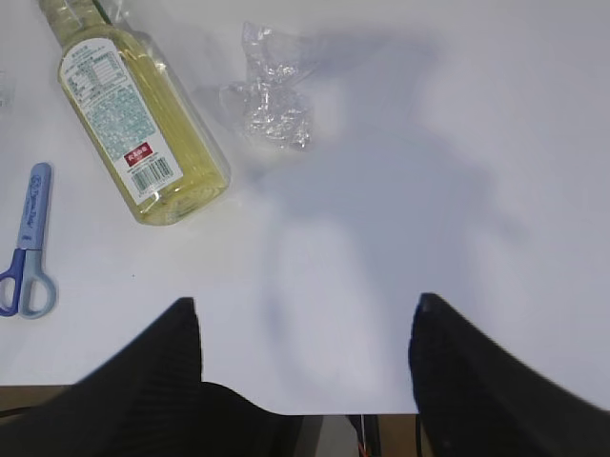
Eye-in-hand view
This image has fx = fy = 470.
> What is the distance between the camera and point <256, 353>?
Point <256, 353> sits about 13.7 in away.
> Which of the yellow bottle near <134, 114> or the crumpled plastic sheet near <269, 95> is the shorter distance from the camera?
The yellow bottle, by the look of it.
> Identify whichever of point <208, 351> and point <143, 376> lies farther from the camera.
Point <208, 351> sits farther back.
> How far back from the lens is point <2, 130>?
About 15.3 in from the camera.
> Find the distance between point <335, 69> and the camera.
14.0 in or so.
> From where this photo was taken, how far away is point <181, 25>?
Point <181, 25> sits about 14.8 in away.
